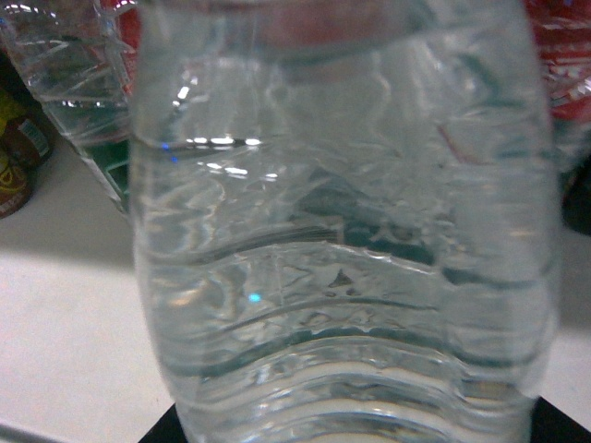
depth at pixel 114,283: 10.9 inches
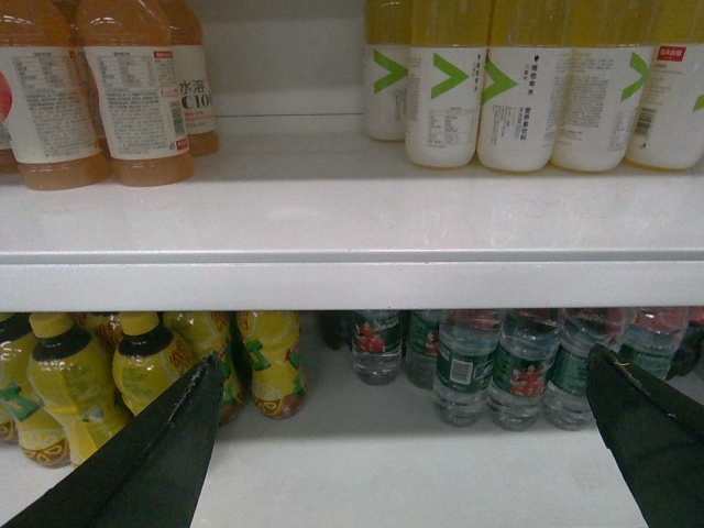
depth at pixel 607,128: 14.1 inches
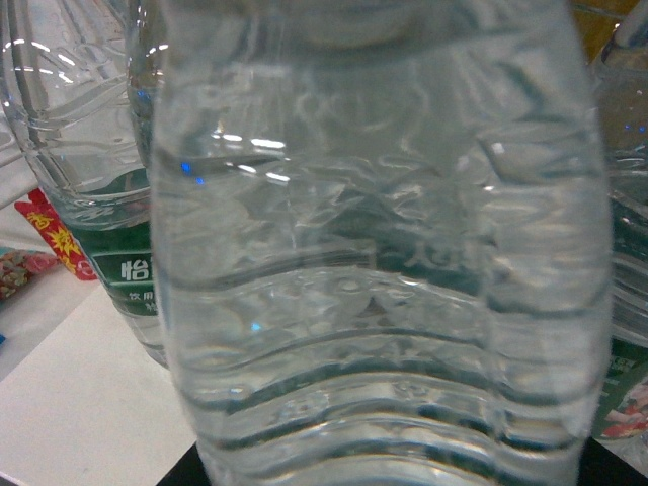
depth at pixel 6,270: 25.5 inches
